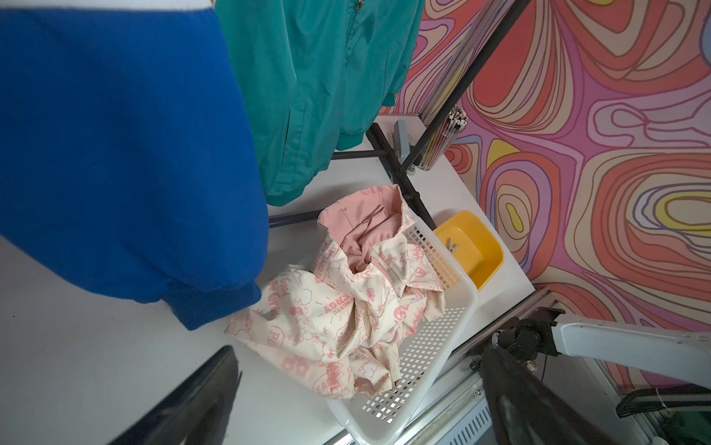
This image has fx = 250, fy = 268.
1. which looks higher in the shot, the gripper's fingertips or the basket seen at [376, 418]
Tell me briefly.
In the shot, the gripper's fingertips appear higher than the basket seen at [376, 418].
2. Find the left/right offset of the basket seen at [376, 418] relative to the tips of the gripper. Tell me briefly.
About 0.028 metres to the right, I think.
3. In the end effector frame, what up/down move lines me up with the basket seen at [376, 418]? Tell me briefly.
Just 0.309 metres down.
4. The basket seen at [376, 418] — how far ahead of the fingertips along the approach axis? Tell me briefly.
The basket seen at [376, 418] is 0.134 metres ahead.
